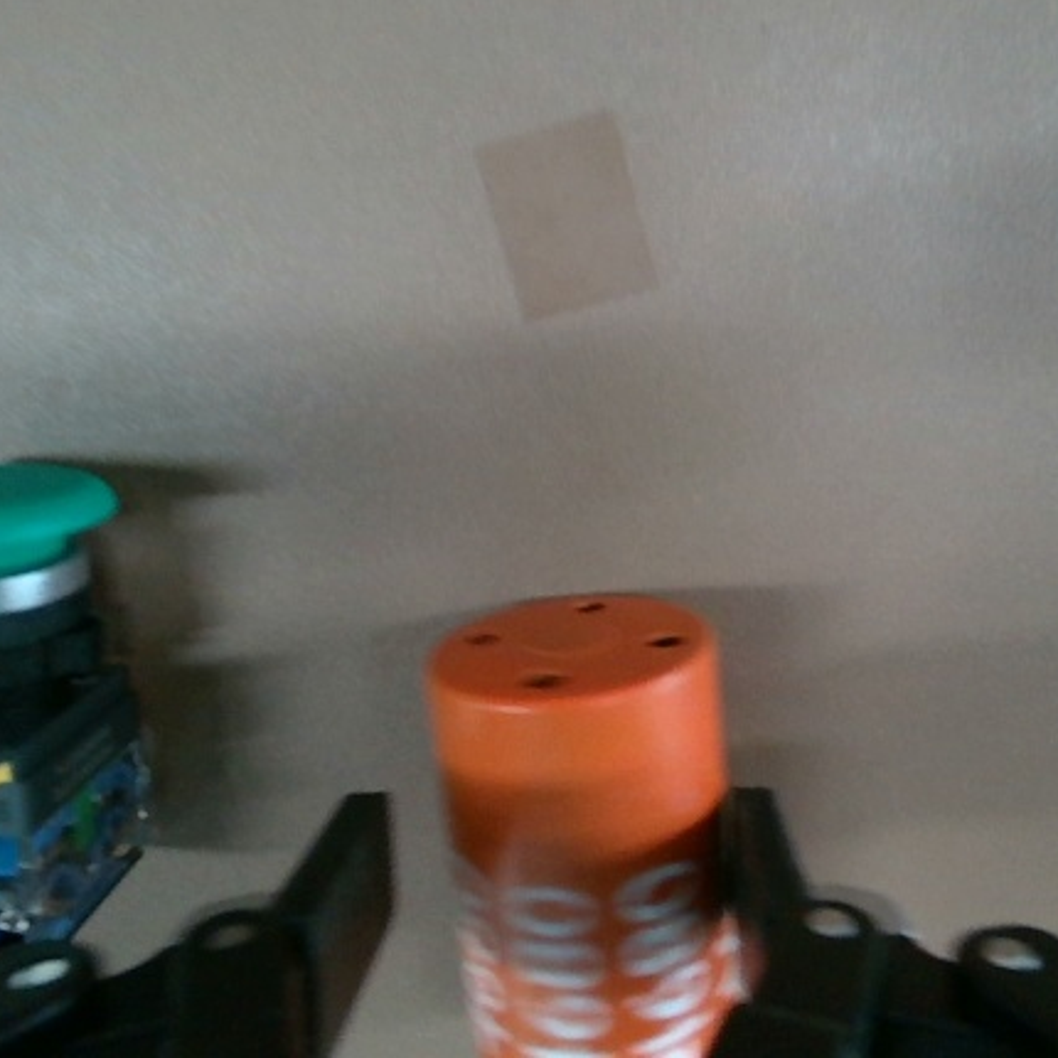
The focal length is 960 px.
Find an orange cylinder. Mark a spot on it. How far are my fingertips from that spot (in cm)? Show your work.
Where the fingertips would meet: at (560, 838), depth ≈ 16.4 cm
Orange cylinder: at (576, 707), depth ≈ 13.1 cm
Forward = object depth - fingertip depth = 13.1 - 16.4 = -3.3 cm
Right of the fingertips ≈ 0.4 cm
Down from the fingertips ≈ -3.1 cm
Total distance = sqrt(forward^2 + right^2 + down^2) = sqrt((-3.3)^2 + 0.4^2 + (-3.1)^2) = 4.5 cm
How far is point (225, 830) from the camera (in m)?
0.183
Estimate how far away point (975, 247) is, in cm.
15.5
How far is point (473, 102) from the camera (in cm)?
15.3
